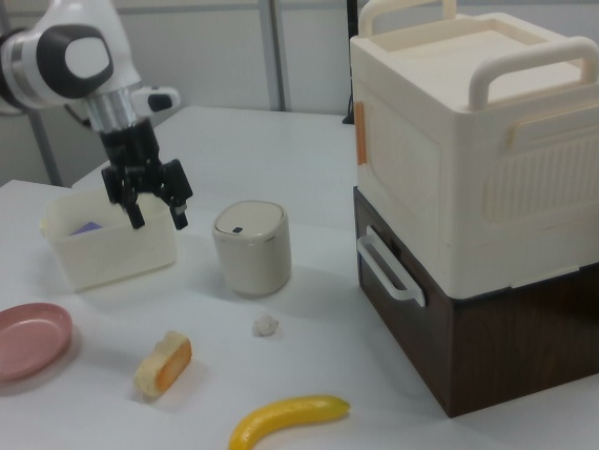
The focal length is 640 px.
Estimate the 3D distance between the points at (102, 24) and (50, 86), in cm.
12.1
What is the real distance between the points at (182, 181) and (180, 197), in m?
0.024
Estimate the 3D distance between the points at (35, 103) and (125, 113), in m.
0.117
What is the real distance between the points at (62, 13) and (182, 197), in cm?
28.0
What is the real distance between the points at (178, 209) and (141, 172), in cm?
7.5
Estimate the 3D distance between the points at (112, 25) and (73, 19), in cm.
6.0
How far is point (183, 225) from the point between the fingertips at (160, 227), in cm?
5.6
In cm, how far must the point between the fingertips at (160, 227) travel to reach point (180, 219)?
5.7
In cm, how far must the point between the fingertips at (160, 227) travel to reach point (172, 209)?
6.1
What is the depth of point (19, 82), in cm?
77.4
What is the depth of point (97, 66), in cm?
79.3
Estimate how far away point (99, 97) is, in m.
0.851
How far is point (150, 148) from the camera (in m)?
0.901
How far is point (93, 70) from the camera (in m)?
0.788
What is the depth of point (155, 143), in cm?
91.0
